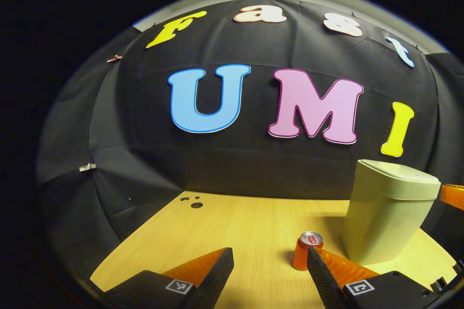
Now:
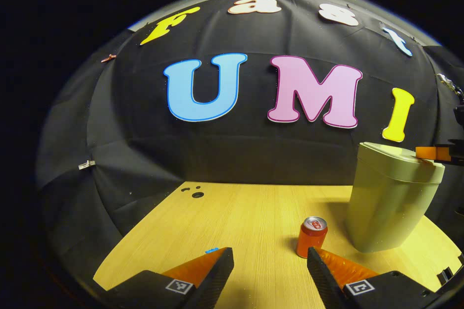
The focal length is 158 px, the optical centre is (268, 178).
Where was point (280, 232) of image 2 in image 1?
[276, 245]
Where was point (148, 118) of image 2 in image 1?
[151, 126]
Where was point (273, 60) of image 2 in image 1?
[276, 73]
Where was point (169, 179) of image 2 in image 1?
[168, 188]
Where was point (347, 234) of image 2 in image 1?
[343, 248]
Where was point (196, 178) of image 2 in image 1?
[195, 188]
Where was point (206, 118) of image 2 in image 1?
[208, 130]
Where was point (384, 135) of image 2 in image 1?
[383, 151]
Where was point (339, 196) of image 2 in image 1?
[336, 211]
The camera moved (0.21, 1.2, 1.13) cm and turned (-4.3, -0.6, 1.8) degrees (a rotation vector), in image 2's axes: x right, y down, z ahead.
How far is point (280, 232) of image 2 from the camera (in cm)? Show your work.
Match in image 1: (276, 245)
Lens distortion: too large to triangulate
Depth ≈ 41.8 cm
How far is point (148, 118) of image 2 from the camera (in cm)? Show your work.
Match in image 1: (151, 126)
Lens distortion: too large to triangulate
Depth ≈ 50.3 cm
